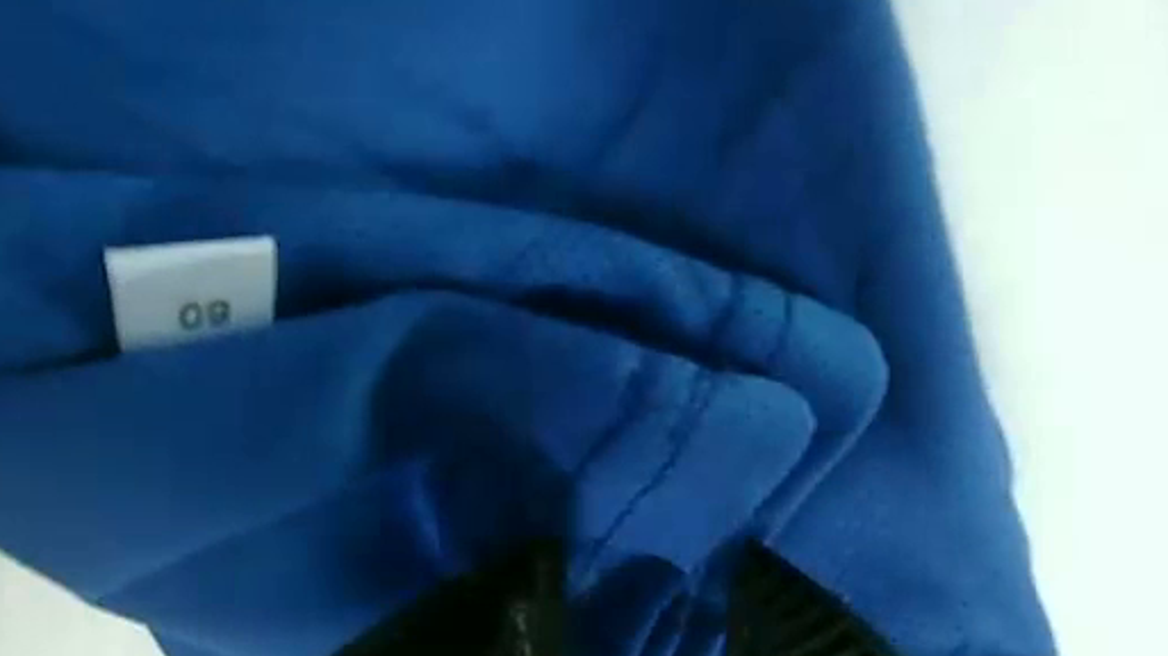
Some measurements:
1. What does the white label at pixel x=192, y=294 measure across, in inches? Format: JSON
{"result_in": 0.5}
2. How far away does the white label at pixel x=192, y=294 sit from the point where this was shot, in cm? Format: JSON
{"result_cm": 12.7}
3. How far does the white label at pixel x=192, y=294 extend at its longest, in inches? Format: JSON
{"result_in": 0.8}
